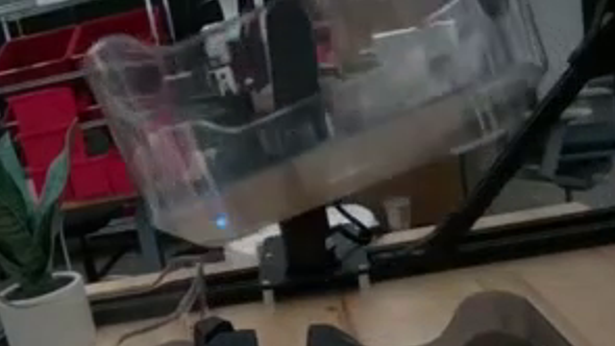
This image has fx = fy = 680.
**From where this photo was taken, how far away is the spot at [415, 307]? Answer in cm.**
about 68.3 centimeters

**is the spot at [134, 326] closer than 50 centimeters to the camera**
no

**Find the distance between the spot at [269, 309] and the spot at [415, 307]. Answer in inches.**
about 6.3 inches

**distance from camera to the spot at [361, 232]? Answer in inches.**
about 33.6 inches

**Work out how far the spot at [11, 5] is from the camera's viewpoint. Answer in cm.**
about 467.7 centimeters

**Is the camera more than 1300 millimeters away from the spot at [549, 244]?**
no

